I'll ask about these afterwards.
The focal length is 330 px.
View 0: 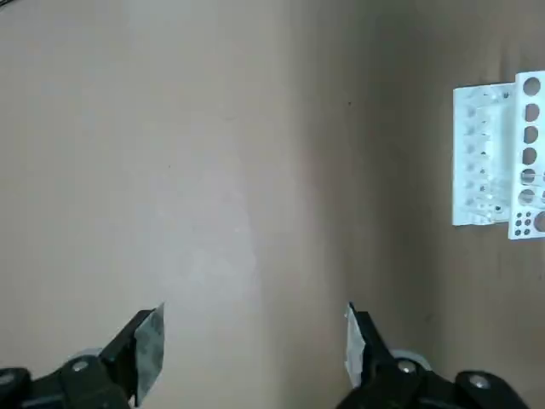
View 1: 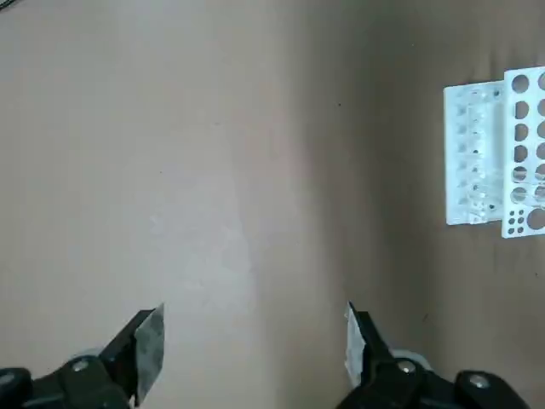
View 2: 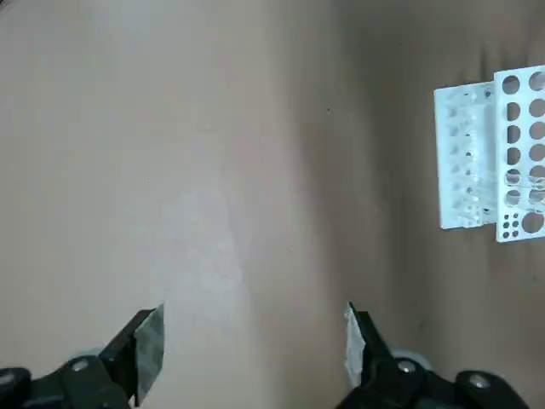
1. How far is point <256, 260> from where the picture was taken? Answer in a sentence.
That's 54.3 centimeters.
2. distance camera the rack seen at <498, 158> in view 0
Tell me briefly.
About 51.0 centimeters.
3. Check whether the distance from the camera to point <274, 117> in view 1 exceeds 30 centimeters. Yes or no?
yes
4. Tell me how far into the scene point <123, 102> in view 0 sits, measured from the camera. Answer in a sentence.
Point <123, 102> in view 0 sits about 51.1 centimeters away.
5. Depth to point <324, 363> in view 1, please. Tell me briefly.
Approximately 59.2 centimeters.
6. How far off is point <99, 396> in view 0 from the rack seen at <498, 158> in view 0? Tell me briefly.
Around 59.6 centimeters.
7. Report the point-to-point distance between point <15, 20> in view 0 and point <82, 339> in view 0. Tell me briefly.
Estimated: 52.2 centimeters.
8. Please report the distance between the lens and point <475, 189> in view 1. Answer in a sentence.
That's 52.8 centimeters.
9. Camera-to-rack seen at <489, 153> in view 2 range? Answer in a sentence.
The camera is 48.7 centimeters from the rack seen at <489, 153> in view 2.
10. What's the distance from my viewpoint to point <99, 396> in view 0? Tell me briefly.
7.7 centimeters or so.
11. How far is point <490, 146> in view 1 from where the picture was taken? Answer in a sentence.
The camera is 50.5 centimeters from point <490, 146> in view 1.
